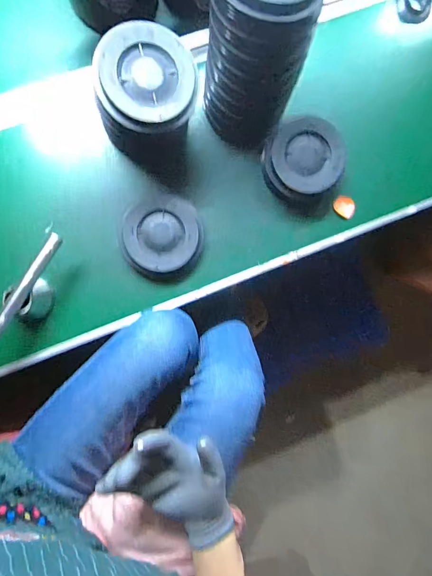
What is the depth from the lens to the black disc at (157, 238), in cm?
51.3
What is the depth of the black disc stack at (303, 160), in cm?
51.3
